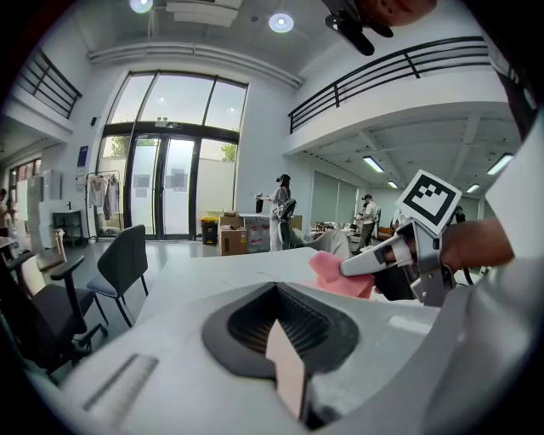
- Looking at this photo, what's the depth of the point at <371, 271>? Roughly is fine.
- Maybe 0.15 meters.
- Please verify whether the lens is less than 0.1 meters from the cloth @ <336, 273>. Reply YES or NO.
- NO
